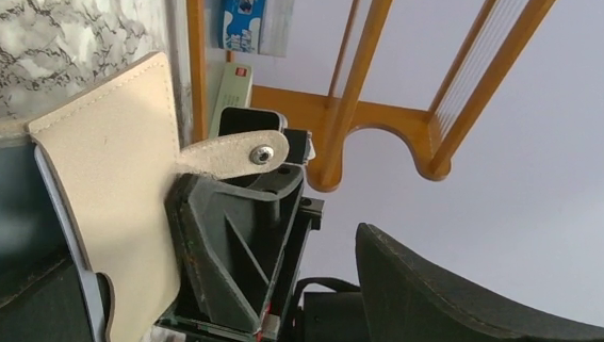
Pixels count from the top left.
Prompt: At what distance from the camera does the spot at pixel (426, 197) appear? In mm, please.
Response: 734 mm.

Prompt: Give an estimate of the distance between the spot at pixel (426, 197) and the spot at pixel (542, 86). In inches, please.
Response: 9.8 in.

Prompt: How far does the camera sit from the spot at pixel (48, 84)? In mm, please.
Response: 167 mm.

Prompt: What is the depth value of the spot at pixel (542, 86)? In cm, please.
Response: 74.7 cm.

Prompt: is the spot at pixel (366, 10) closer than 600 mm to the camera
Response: Yes.

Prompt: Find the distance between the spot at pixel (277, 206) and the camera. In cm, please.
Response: 23.3 cm.

